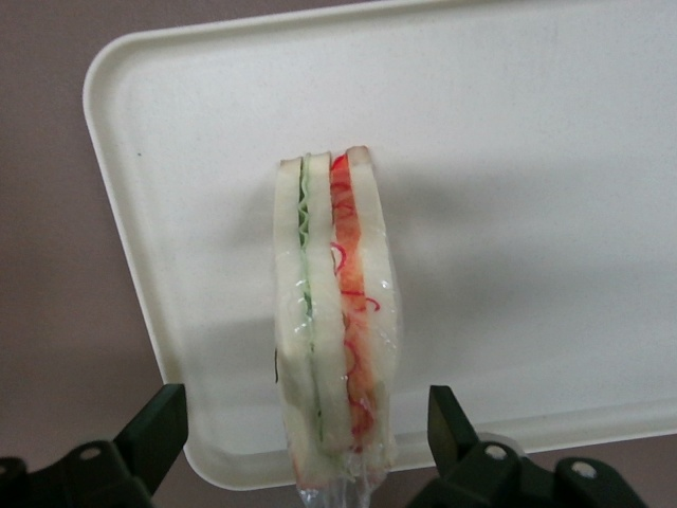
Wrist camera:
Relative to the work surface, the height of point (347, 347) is 8.4 centimeters.
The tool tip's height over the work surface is 8.3 centimeters.
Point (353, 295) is 6.8 centimeters above the work surface.
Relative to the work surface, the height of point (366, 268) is 6.0 centimeters.
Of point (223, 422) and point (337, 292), point (223, 422) is lower.
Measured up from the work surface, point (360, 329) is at 7.8 centimeters.
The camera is 22.3 centimeters above the work surface.
